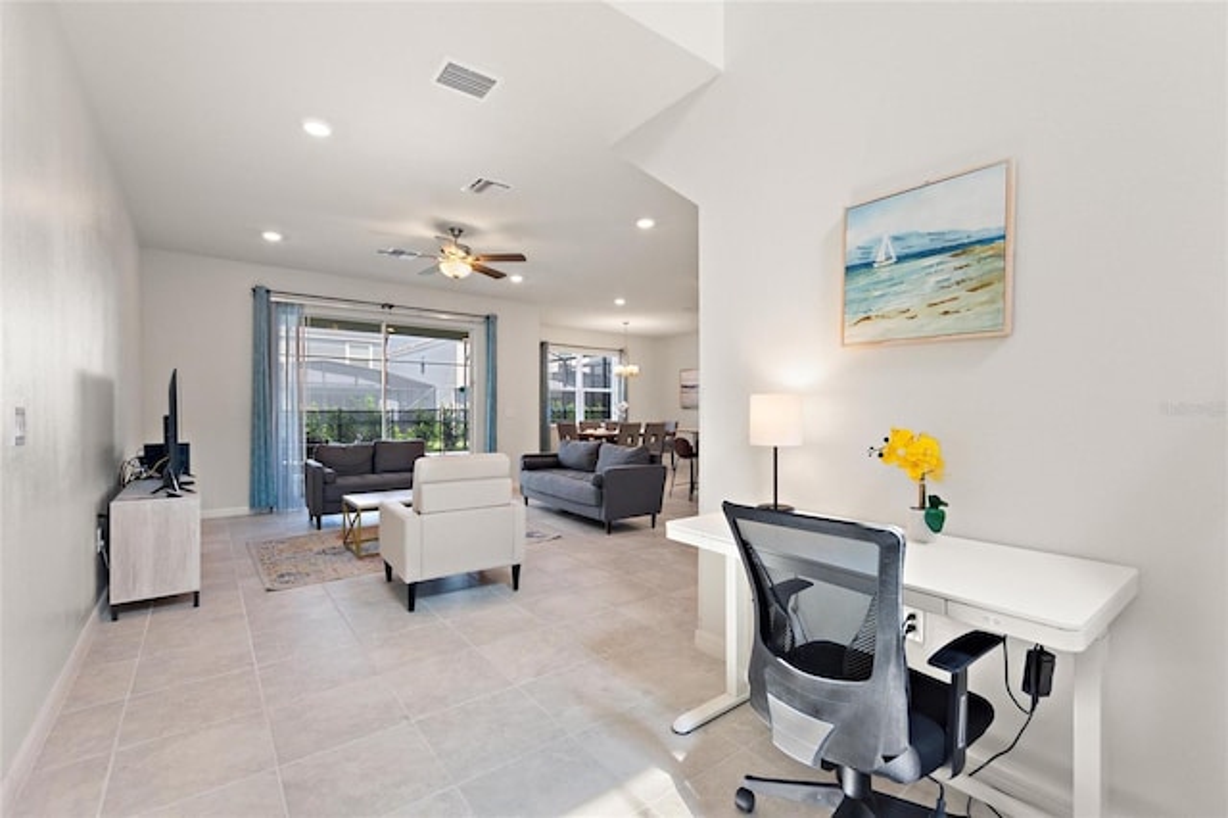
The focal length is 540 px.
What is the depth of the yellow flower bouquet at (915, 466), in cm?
194.2
